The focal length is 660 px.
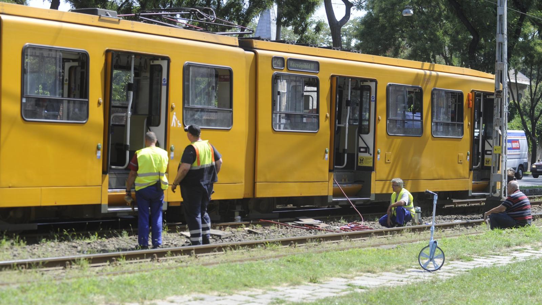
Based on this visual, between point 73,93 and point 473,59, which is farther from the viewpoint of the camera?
point 473,59

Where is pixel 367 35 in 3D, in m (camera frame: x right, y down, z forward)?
(5.06, -6.12, 34.28)

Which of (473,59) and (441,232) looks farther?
(473,59)

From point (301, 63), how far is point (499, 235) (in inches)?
191

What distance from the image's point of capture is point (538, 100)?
42.5 metres

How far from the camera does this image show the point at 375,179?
1407cm

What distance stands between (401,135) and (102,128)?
729cm

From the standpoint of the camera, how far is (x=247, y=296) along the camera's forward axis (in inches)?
261

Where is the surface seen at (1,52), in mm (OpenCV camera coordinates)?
(-3588, -1330, 8734)

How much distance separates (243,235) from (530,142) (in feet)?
144

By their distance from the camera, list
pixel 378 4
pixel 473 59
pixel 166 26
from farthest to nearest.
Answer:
pixel 378 4, pixel 473 59, pixel 166 26

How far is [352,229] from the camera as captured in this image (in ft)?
41.2

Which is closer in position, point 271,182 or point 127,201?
point 127,201

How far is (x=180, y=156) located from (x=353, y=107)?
501cm

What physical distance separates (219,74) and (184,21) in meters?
8.88

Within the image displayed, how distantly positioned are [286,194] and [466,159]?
603 centimetres

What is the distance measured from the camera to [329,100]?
13172mm

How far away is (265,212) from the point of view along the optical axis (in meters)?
12.9

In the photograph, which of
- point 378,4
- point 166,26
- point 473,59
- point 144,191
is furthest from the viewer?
point 378,4

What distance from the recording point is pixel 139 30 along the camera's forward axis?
1043cm

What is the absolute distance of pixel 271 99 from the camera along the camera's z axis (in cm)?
1219

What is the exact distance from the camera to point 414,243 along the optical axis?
35.0 feet

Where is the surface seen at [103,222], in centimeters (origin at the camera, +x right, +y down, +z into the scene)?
(-301, 126, 1177)
